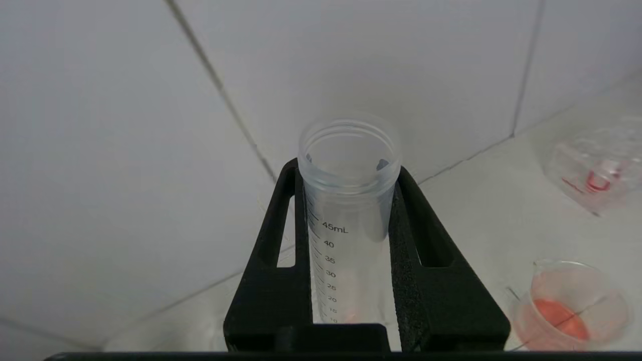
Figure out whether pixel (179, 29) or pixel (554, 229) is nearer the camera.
Should be pixel (179, 29).
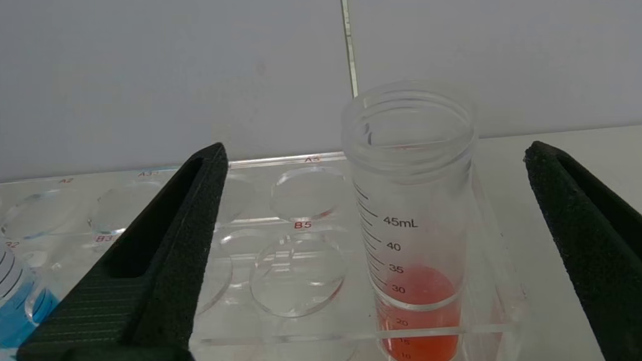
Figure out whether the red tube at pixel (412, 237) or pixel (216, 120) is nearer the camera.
Should be the red tube at pixel (412, 237).
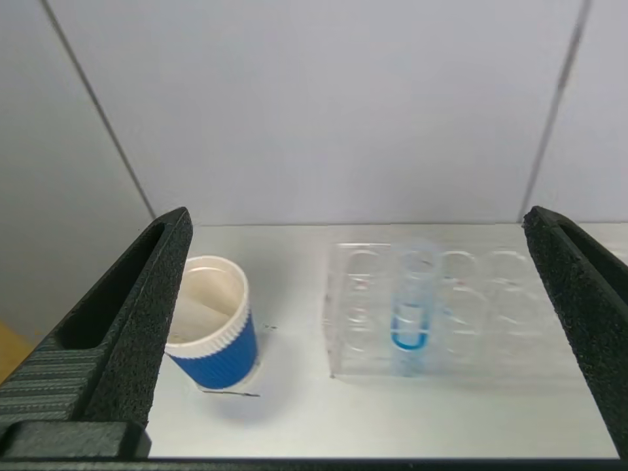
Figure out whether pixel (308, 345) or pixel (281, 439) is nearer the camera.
Should be pixel (281, 439).
